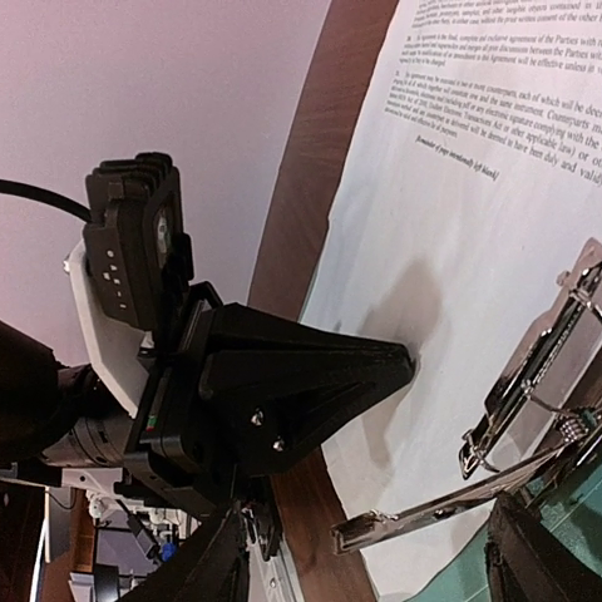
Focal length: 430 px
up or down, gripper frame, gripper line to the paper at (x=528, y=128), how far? 3.4 in up.
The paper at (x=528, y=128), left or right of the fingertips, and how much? 2.1 in to the right.
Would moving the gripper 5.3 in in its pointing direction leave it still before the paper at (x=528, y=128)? Nope.
